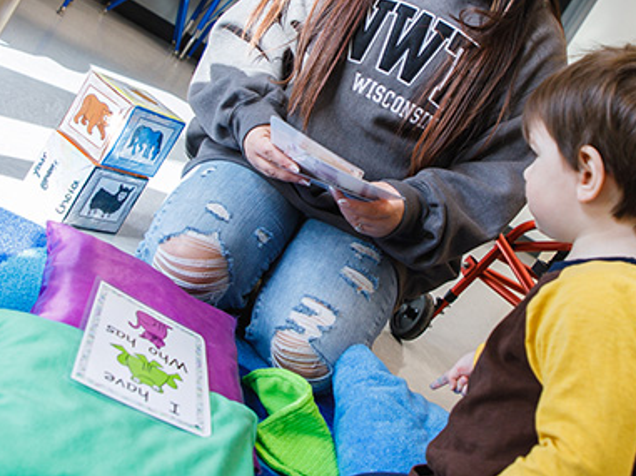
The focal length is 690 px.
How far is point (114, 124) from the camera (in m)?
1.175
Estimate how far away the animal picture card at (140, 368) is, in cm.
76.3
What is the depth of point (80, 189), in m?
1.197
